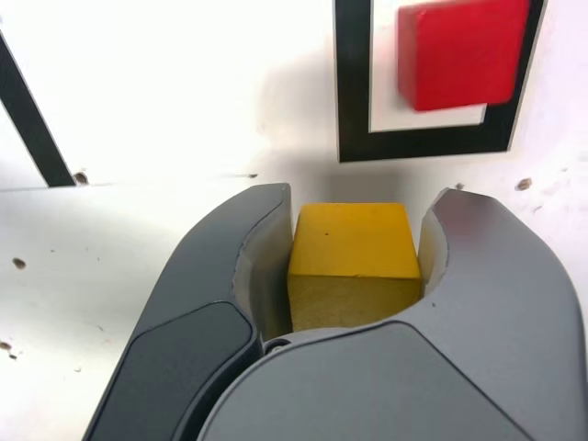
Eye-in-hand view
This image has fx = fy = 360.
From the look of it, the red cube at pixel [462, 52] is 142 millimetres from the camera.
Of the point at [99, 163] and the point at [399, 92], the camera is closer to the point at [399, 92].
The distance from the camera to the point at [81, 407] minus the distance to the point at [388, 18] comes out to 214 millimetres.
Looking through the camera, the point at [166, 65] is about 188 millimetres away.
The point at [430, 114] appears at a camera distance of 196 millimetres.
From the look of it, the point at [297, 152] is 211 millimetres from the camera.
